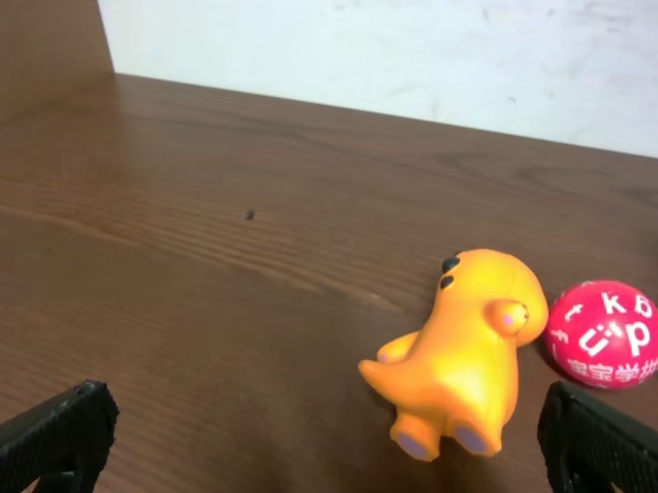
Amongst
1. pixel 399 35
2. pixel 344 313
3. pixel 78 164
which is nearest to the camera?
pixel 344 313

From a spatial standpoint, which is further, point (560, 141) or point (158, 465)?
point (560, 141)

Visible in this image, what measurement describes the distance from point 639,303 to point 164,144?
469mm

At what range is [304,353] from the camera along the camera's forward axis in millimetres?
291

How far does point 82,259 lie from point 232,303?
133 mm

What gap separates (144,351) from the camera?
286mm

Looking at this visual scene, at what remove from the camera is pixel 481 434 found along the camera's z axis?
0.199 meters

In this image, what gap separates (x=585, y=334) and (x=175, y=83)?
0.626 meters

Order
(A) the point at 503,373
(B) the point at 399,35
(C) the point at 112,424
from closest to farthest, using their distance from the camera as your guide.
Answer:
(C) the point at 112,424 → (A) the point at 503,373 → (B) the point at 399,35

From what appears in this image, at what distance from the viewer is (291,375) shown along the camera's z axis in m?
0.278

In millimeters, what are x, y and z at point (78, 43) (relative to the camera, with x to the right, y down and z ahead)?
(-352, -284, 618)

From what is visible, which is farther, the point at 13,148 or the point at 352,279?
the point at 13,148

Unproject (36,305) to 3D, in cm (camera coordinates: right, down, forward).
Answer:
(-20.6, 4.2, 31.0)

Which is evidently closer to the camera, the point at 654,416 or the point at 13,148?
the point at 654,416

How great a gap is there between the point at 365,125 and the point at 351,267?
0.277 metres

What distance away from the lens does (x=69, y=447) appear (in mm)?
81

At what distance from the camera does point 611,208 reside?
448 mm

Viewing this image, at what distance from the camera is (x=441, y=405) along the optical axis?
8.27 inches

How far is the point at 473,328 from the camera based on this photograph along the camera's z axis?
231 mm

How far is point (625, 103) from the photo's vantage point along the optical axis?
1.688 feet

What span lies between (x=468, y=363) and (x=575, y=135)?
17.80 inches

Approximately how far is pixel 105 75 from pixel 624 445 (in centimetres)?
77.9

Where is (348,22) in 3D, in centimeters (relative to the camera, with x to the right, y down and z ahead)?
(2.3, -27.5, 55.2)
